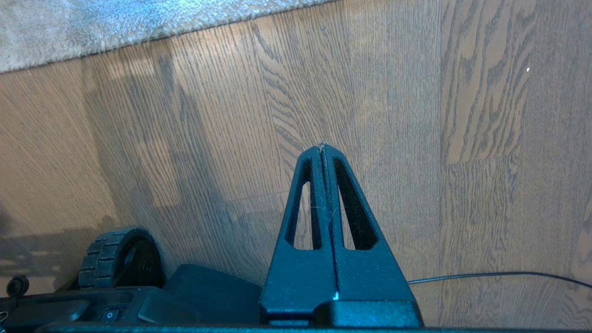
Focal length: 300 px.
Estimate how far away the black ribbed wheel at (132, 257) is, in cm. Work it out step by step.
Actual size ≈ 12.3 cm
Endpoints: (83, 259), (159, 257)
Apparent size = √((159 - 83)² + (259 - 257)²) = 76 px
Distance from the camera = focal length · actual size / apparent size = 300 · 12.3 / 76 = 48.6 cm
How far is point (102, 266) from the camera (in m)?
0.44
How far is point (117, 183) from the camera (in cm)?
51.2
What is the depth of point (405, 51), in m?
0.41
